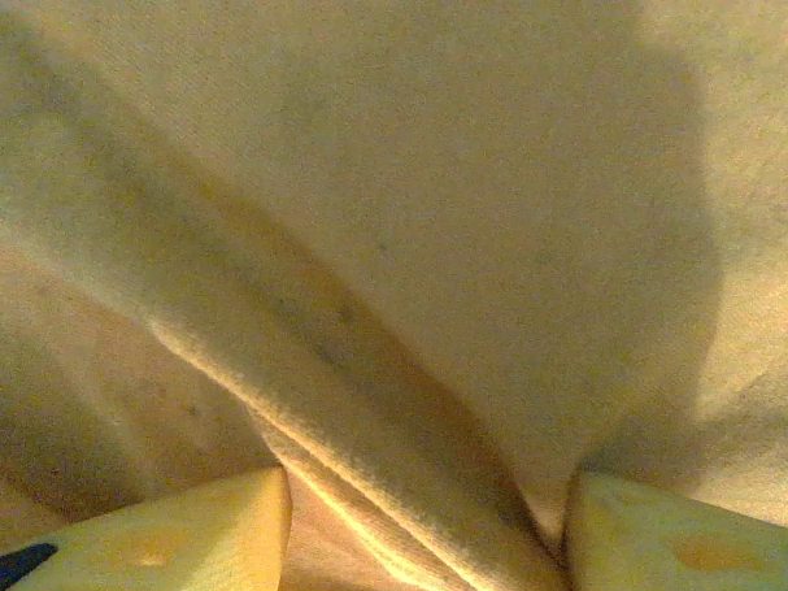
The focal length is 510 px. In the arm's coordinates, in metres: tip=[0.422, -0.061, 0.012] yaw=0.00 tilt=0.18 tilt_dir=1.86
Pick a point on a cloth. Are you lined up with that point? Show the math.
Cloth: pixel (436, 256)
Spot straight below the gripper: (422, 496)
Gap right in the image ≈ 0.002 m
Gap up in the image ≈ 0.045 m
Image right, in the arm's axes = (cos(yaw), sin(yaw)) = (cos(0.00), sin(0.00)) = (1.000, 0.000)
Image up, in the arm's axes = (-sin(yaw), cos(yaw)) = (0.000, 1.000)
Move = gap right * image right + gap up * image up = 0.002 * (1.000, 0.000) + 0.045 * (0.000, 1.000) = (0.002, 0.045) m
Target = tip + move = (0.422, -0.061) + (0.002, 0.045) = (0.424, -0.016) m
Distance to move = sqrt(0.002^2 + 0.045^2) = 0.045 m
Lined up (within 0.02 m)? 0.045 >= 0.02, so no
